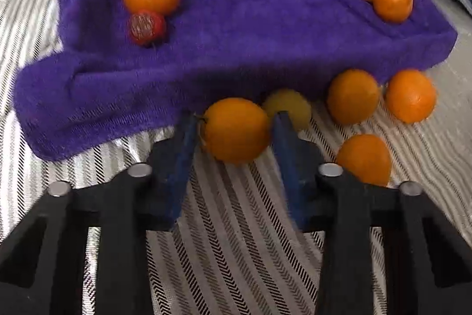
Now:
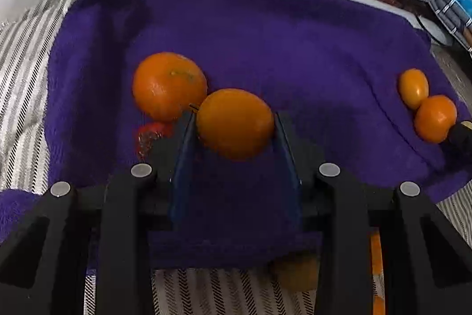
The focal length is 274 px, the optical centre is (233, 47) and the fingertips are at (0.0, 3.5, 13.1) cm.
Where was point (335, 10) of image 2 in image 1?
out of view
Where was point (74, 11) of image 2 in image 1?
out of view
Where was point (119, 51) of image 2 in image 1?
out of view
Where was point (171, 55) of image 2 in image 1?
out of view
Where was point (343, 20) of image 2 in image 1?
out of view
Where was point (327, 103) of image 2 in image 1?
[291, 0]
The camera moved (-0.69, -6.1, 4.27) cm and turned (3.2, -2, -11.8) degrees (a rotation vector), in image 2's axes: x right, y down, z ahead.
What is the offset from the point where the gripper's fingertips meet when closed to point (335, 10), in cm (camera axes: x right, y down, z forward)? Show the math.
Match in image 1: out of view, so can't triangulate
Depth: about 26.7 cm
Right of the camera: about 10.5 cm
Down from the camera: about -3.9 cm
Offset = (right, down, depth) - fingertips = (10.5, -3.9, 26.7) - (0.0, 3.5, 13.1) = (10.5, -7.4, 13.6) cm
If I closed now, would that point be between the fingertips? no
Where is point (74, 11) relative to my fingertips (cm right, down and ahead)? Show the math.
Match in image 1: out of view, so can't triangulate
Depth: about 14.5 cm
Right of the camera: about -9.6 cm
Down from the camera: about -2.2 cm
Offset = (right, down, depth) - fingertips = (-9.6, -2.2, 14.5) - (0.0, 3.5, 13.1) = (-9.6, -5.7, 1.4) cm
If I closed now, would that point be between the fingertips? no
